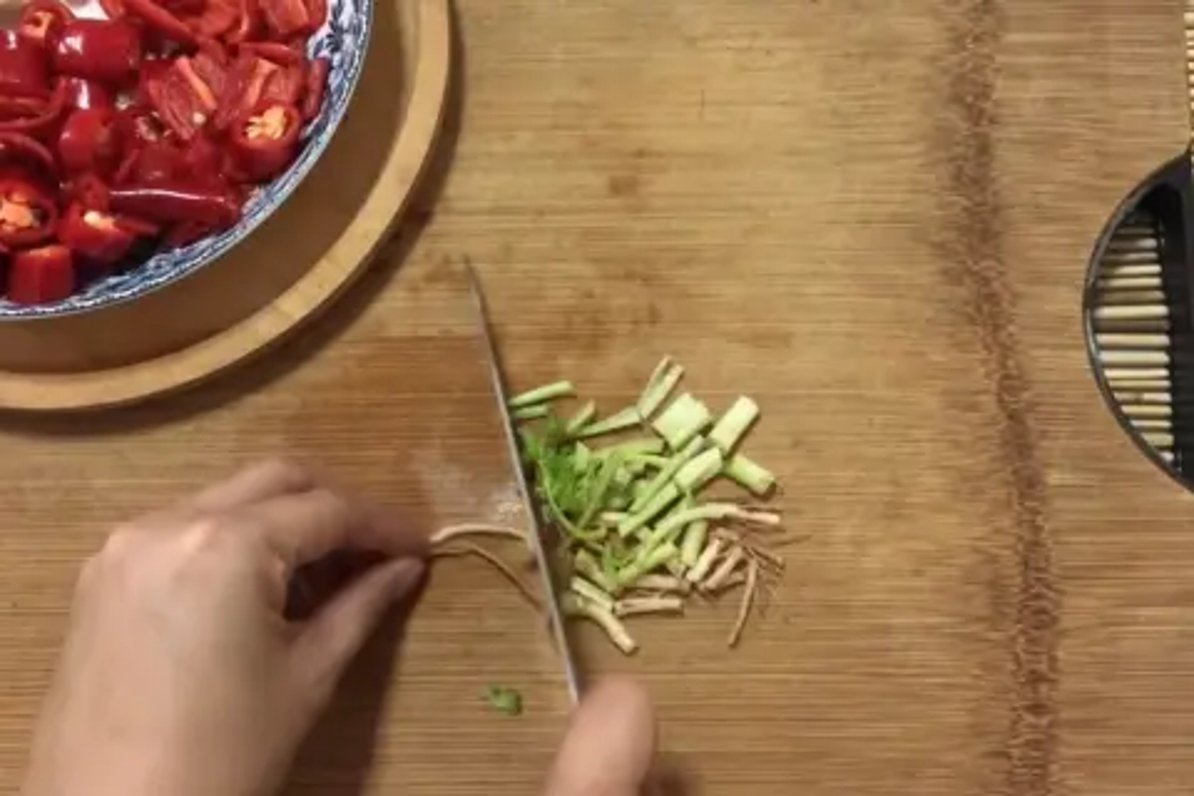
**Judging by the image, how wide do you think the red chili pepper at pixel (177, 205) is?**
1.7 cm

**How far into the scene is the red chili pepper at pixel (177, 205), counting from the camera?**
108.5 cm

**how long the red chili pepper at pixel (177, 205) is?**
5.3 cm

